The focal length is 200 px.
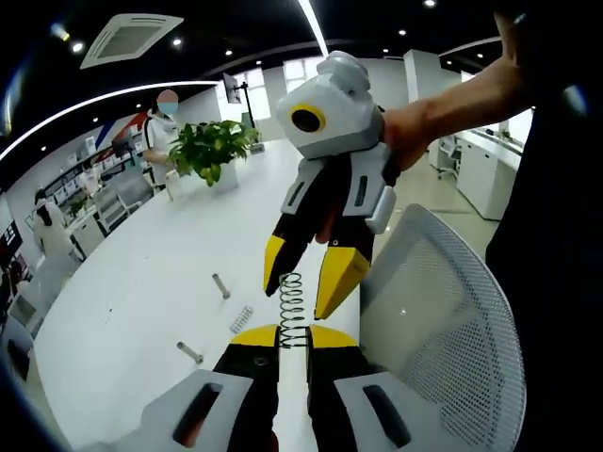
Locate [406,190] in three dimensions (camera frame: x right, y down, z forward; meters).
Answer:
(1.396, -0.561, 2.215)

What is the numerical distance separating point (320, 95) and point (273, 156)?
3.798 feet

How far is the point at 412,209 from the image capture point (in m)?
0.245

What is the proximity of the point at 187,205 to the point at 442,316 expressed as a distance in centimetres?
90.6

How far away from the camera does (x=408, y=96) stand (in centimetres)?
357.8

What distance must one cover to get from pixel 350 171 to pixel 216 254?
0.407 meters

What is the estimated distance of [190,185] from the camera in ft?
3.379

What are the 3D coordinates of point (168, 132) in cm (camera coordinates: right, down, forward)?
(-96.7, -77.3, 112.6)

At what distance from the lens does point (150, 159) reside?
3.578 ft

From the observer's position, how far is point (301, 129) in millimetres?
139

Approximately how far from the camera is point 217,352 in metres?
0.256

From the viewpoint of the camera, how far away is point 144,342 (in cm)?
26.4

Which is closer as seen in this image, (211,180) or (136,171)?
(211,180)

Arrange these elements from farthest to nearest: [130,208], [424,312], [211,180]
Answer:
[130,208] > [211,180] > [424,312]

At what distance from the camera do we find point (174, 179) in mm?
818

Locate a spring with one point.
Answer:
[293,305]

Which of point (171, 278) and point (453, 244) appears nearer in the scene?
point (453, 244)

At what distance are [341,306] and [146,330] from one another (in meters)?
0.389
